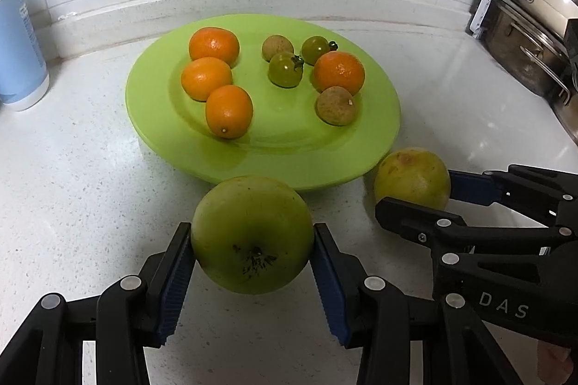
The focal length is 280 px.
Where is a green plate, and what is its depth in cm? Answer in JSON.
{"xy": [290, 145], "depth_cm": 19.2}
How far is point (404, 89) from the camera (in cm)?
25.9
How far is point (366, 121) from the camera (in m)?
0.200
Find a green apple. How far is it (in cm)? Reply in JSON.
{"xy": [251, 226], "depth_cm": 9.6}
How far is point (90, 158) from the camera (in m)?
0.180
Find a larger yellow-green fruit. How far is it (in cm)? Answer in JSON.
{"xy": [415, 176], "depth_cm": 13.5}
